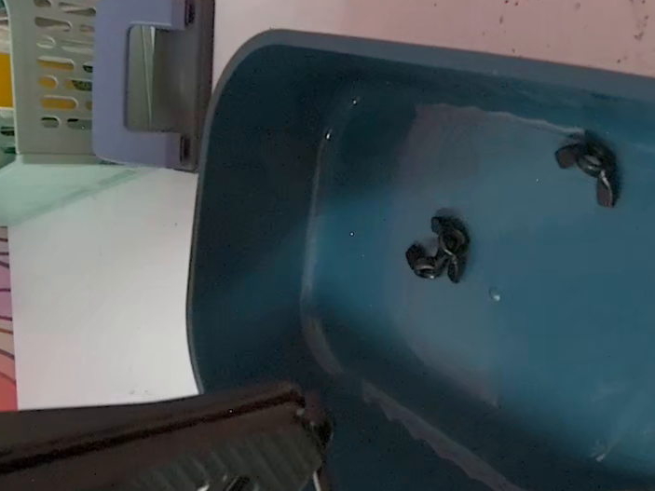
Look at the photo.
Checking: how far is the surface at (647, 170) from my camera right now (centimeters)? 20.1 cm
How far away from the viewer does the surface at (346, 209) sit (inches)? 12.6 in
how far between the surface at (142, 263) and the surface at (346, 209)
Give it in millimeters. 231 mm
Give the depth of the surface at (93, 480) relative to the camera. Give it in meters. 0.144 m
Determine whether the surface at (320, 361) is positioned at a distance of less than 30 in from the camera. Yes
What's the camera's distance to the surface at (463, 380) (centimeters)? 26.9 cm
